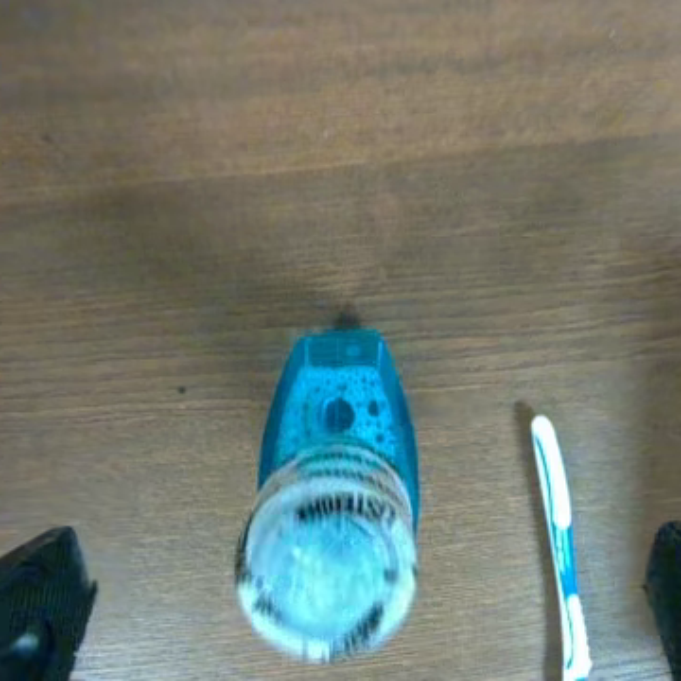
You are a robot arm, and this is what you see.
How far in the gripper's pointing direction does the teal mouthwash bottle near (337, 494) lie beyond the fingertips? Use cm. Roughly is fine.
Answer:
1
